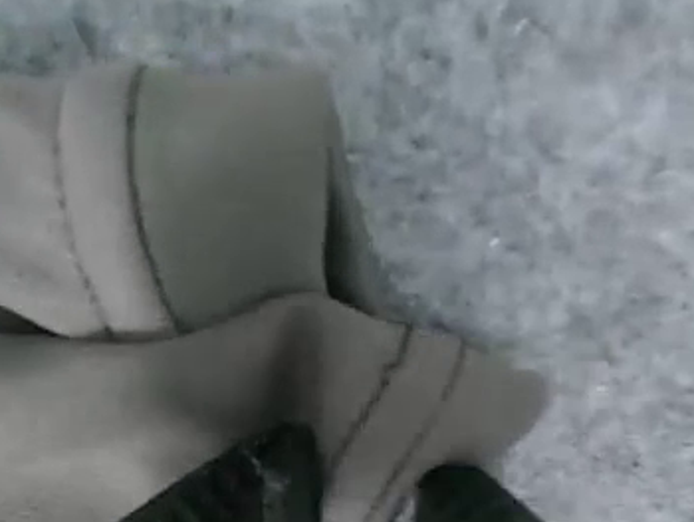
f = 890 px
the olive shirt at x=18, y=328 distance from lens:
12 centimeters
true distance the spot at pixel x=217, y=245 to the olive shirt at x=18, y=328:
3 centimeters
the spot at pixel x=550, y=501 camera distance:
13 centimeters
the spot at pixel x=405, y=264 range from camera:
12 centimeters
depth at the spot at pixel x=579, y=320:
12 centimeters
